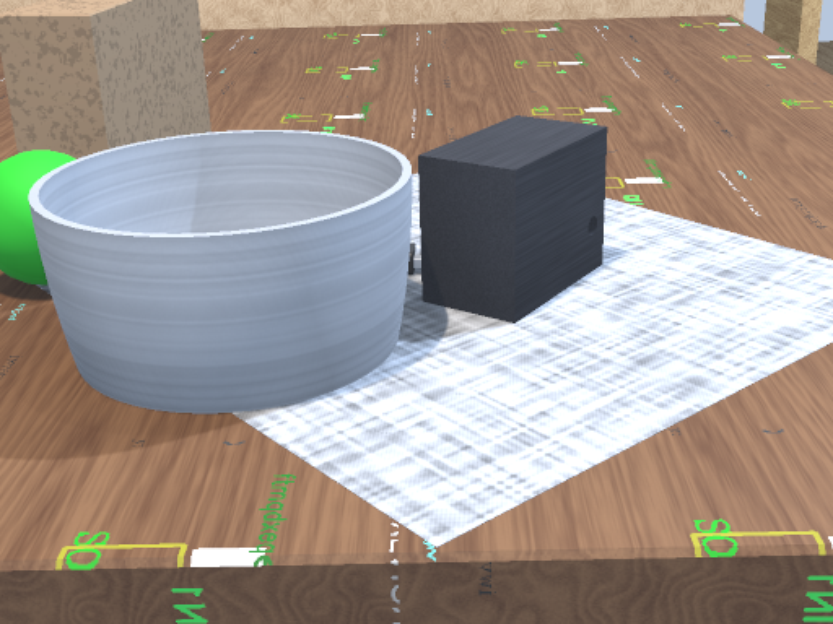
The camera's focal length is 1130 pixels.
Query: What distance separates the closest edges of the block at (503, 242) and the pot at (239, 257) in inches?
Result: 0.4in.
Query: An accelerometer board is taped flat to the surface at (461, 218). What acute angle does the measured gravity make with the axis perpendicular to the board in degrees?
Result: 90 degrees.
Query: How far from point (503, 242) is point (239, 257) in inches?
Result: 4.6in.
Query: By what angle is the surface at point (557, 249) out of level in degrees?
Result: 90 degrees.
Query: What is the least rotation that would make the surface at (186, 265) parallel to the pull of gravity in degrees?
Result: 2 degrees.
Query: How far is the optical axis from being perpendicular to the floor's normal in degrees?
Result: 23 degrees.
